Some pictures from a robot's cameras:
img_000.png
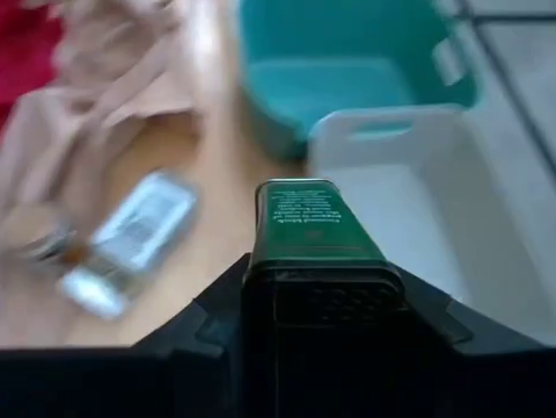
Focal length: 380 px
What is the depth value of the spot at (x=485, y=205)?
Approximately 302 millimeters
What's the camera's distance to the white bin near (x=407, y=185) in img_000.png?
Approximately 368 millimeters
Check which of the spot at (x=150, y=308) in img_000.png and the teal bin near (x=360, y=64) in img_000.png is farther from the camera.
The teal bin near (x=360, y=64) in img_000.png
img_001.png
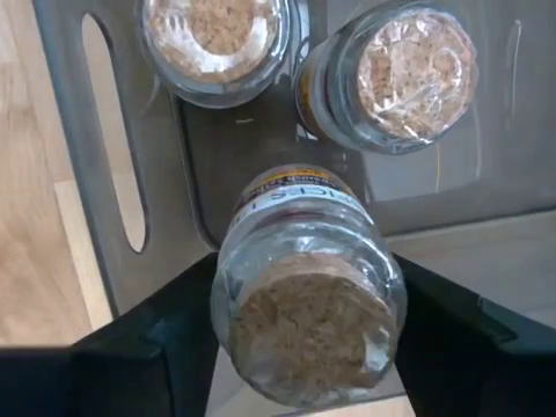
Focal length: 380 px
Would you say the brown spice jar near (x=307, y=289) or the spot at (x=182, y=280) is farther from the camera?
The spot at (x=182, y=280)
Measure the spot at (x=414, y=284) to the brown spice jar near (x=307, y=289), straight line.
Approximately 31 millimeters
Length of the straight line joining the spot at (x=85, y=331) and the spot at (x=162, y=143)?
Approximately 93 millimeters
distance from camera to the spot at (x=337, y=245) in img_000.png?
Approximately 80 millimeters
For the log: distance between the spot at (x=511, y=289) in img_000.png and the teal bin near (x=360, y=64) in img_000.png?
Approximately 270 millimeters
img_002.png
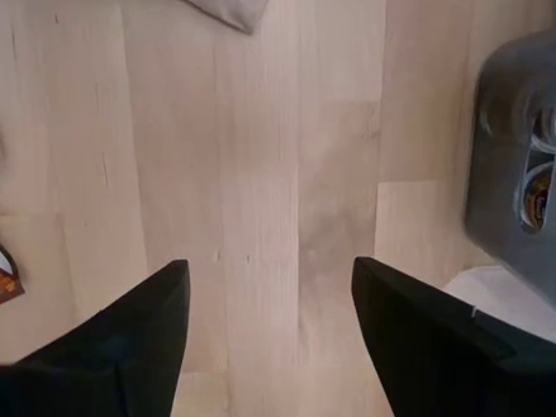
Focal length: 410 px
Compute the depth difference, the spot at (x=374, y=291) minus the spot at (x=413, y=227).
Approximately -168 millimeters
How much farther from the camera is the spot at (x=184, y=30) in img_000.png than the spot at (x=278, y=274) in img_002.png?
109 millimeters
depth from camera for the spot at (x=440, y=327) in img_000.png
Approximately 65 millimeters
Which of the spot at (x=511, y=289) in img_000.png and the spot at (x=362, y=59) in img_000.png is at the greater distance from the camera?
The spot at (x=362, y=59) in img_000.png
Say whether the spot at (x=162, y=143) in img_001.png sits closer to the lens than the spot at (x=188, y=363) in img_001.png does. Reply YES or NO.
NO
